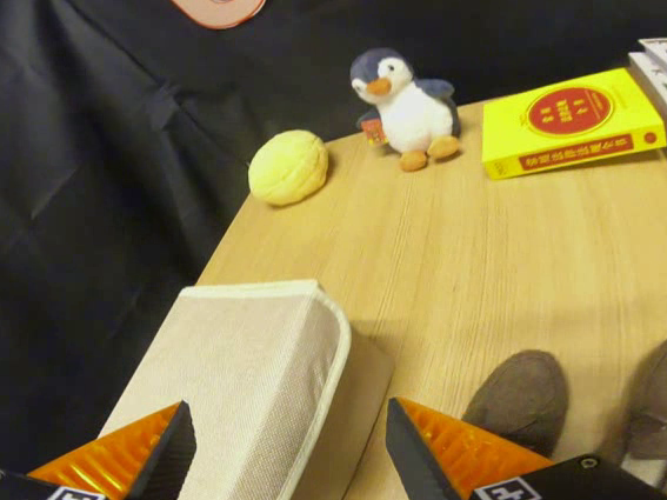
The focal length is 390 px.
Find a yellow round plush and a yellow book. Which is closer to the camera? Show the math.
Yellow round plush: pixel (288, 168), depth ≈ 69.2 cm
Yellow book: pixel (571, 122), depth ≈ 38.9 cm
Compare the depths: 38.9 < 69.2
Closer: yellow book
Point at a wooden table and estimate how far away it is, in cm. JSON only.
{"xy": [532, 258], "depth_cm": 37.9}
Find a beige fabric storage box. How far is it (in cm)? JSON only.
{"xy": [244, 400], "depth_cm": 25.7}
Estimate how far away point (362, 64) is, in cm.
55.2
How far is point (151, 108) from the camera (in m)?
1.061
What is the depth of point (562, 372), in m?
0.277
